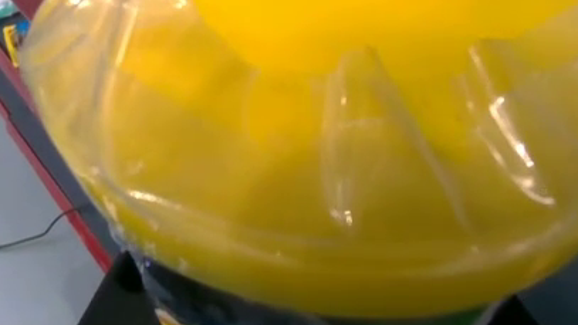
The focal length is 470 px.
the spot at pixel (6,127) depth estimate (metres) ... 1.37
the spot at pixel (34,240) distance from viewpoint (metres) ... 1.22
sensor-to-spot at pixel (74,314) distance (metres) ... 1.13
